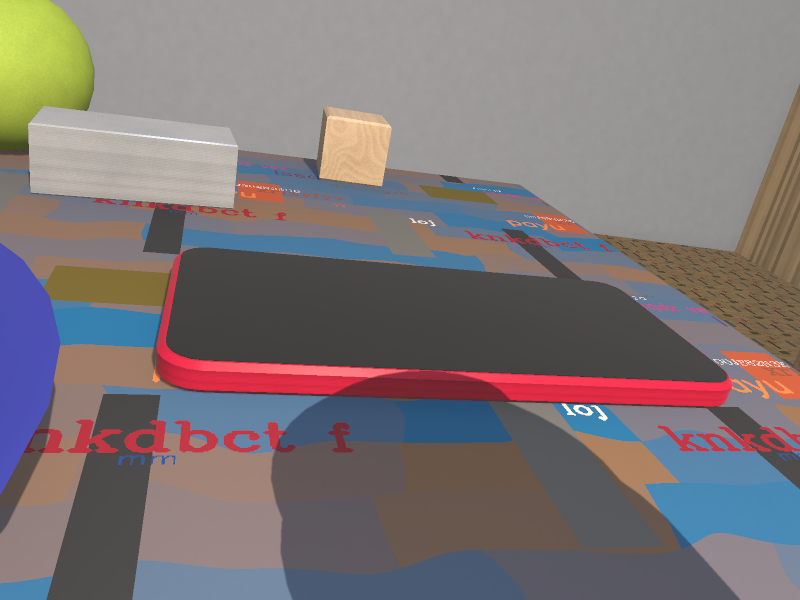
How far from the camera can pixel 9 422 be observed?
97mm

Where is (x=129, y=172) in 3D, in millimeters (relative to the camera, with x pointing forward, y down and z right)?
(263, -50, -105)

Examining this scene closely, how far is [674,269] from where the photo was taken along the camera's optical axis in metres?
3.693

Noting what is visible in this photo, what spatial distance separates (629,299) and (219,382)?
151mm

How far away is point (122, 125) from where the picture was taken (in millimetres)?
268

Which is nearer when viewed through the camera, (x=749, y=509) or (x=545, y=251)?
(x=749, y=509)

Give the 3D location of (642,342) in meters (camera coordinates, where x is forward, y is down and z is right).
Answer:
(0.205, 0.013, 0.073)

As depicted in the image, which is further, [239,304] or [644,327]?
[644,327]

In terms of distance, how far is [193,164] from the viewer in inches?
10.60

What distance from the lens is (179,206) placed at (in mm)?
273

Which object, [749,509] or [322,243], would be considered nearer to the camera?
[749,509]

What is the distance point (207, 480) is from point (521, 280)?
0.142m

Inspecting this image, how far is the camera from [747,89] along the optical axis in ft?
12.766

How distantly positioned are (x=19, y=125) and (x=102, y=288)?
13.3 centimetres

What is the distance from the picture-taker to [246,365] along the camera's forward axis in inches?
6.00

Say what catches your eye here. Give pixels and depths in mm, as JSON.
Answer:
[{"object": "block", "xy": [353, 147], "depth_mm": 350}]

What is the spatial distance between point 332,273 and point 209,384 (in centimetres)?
7.0

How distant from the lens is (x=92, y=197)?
0.263 m
